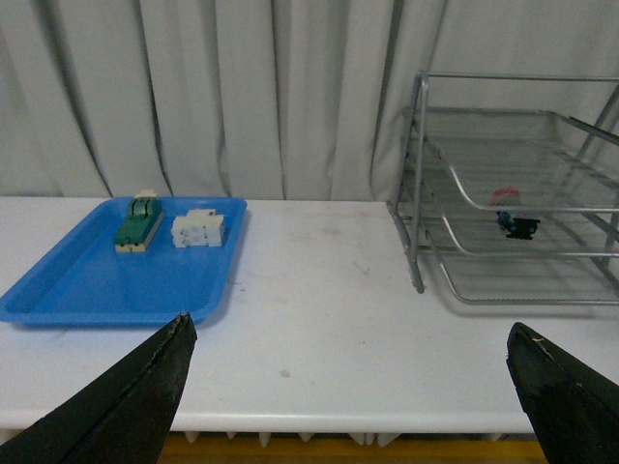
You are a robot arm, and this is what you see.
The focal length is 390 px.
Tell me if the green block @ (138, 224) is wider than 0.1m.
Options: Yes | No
No
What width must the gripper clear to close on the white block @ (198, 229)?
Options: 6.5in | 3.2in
3.2in
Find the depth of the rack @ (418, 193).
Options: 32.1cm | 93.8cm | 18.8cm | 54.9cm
54.9cm
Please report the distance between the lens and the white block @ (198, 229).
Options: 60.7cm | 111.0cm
60.7cm
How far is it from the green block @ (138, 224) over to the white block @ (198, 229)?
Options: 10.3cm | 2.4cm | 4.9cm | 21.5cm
10.3cm
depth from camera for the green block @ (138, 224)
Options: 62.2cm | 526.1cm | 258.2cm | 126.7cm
62.2cm
